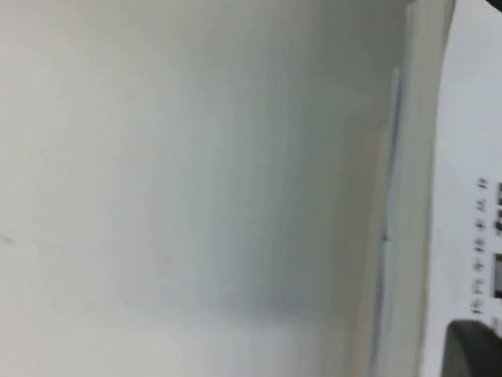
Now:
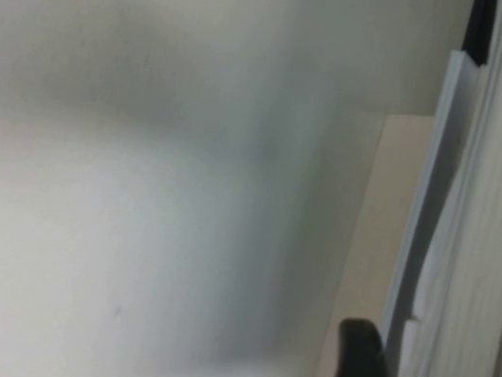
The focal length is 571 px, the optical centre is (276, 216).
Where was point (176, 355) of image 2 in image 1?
[206, 296]
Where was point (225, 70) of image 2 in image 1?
[212, 104]
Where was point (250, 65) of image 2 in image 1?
[231, 98]
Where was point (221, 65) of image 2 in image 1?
[208, 100]
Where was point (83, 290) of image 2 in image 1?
[129, 245]
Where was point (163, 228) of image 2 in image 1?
[181, 208]
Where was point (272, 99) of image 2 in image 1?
[255, 119]
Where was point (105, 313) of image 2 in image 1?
[147, 261]
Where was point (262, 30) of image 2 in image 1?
[238, 75]
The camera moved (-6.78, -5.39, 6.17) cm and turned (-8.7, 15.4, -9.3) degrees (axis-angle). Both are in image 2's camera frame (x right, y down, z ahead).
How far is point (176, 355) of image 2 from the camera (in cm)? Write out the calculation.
Match in image 1: (206, 296)
Lens distortion: small
Without the rotation = (206, 296) rotated by (8.7, -15.4, 9.3) degrees = (37, 185)
Disparity in y = 185 − 355 = -170 px
Pixels from centre = 185 − 216 = -31 px
Depth = (focal length × move down − pixels from centre × move ahead) / disparity = (571 × (-5.39) − (-31) × 6.17) / (-170) = (-3077.69 − (-191.27)) / (-170) = -2886.42 / (-170) = 17.0 cm
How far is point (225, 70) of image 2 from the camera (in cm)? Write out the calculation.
Match in image 1: (212, 104)
Lens distortion: small
Without the rotation = (212, 104) rotated by (8.7, -15.4, 9.3) degrees = (71, -24)
Disparity in x = 71 − 225 = -154 px
Pixels from centre = 71 − 276 = -205 px
Depth = (focal length × move right − pixels from centre × move ahead) / disparity = (571 × (-6.78) − (-205) × 6.17) / (-154) = (-3871.38 − (-1264.85)) / (-154) = -2606.53 / (-154) = 16.9 cm
